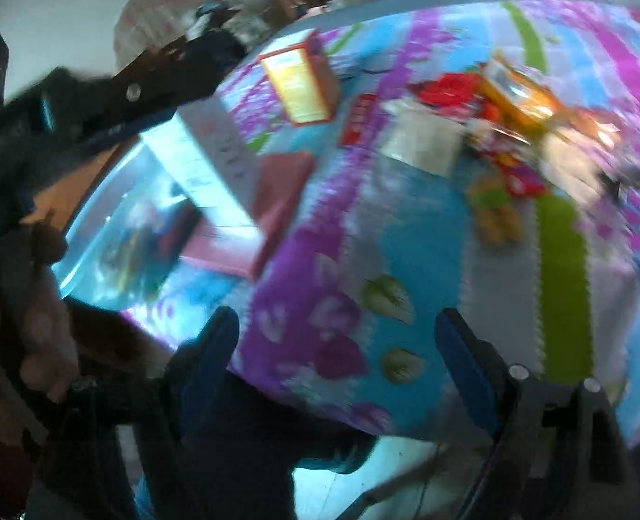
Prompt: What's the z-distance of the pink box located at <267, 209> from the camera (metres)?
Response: 0.319 m

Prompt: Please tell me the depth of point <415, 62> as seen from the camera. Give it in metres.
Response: 0.400 m

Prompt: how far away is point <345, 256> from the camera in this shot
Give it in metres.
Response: 0.259 m

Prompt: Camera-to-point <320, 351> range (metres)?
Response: 0.229 m

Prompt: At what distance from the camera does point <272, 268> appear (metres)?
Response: 0.282 m

